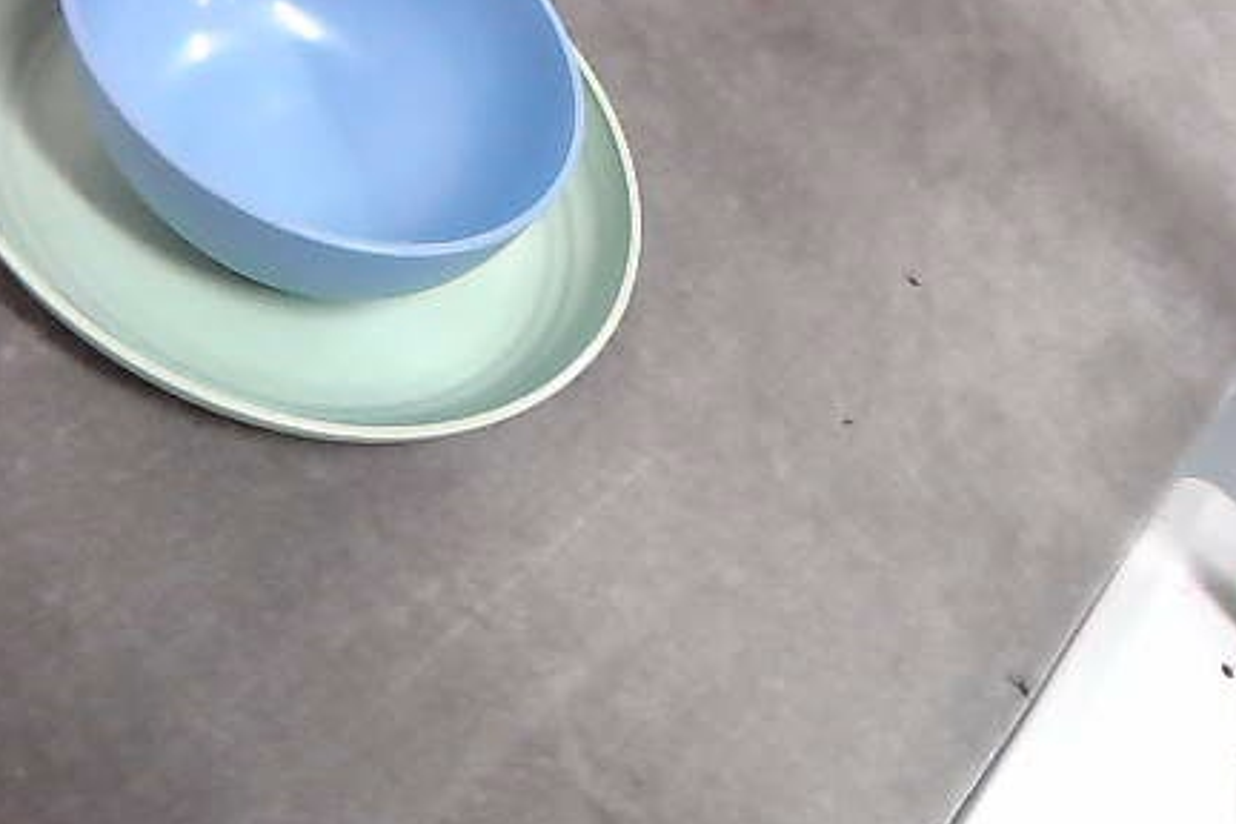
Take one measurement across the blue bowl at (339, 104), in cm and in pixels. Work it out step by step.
Real size ≈ 13.5 cm
Edges: (92, 108), (582, 108)
Size in pixels = 582 − 92 = 490 px
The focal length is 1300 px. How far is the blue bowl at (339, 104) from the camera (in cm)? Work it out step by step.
Depth = focal length × real size / size in pixels = 1300 × 13.5 / 490 = 35.8 cm
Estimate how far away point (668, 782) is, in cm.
36.3
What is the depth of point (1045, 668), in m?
0.444
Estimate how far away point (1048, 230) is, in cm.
54.5
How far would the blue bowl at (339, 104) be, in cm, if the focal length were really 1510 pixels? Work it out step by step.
Depth = focal length × real size / size in pixels = 1510 × 13.5 / 490 = 41.6 cm
